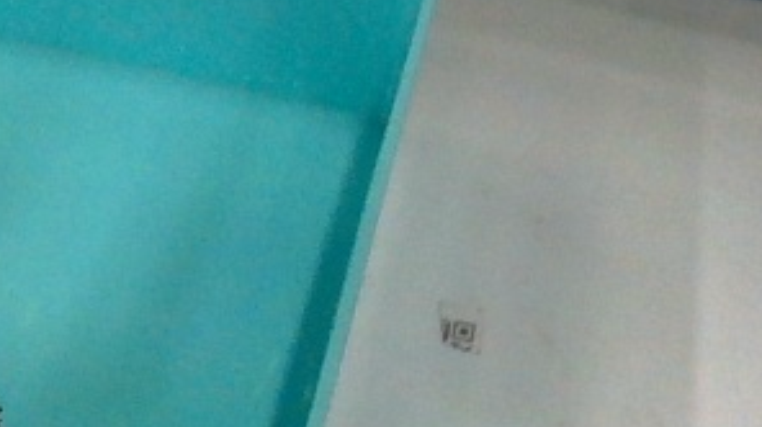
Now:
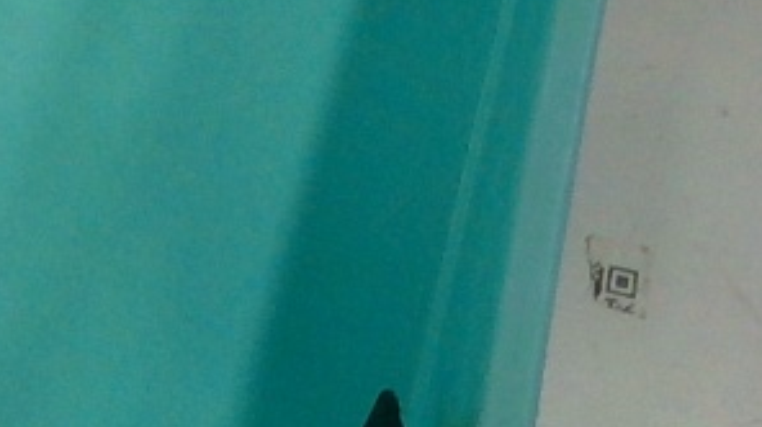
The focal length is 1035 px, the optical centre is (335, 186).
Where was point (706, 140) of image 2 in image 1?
[524, 239]
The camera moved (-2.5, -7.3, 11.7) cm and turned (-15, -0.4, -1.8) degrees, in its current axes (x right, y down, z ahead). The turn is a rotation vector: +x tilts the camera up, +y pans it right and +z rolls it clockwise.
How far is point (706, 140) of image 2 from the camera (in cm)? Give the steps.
In image 1: (524, 239)
Lens distortion: small
Corrected for the turn = (524, 239) rotated by (15, 0.4, 1.8) degrees = (538, -29)
Shift in y = -29 − 140 = -169 px
Pixels from centre = -29 − 186 = -215 px
Depth = (focal length × move down − pixels from centre × move ahead) ÷ shift = (1035 × (-7.3) − (-215) × 11.7) ÷ (-169) = (-7555.5 − (-2515.5)) ÷ (-169) = -5040 ÷ (-169) = 29.8 cm
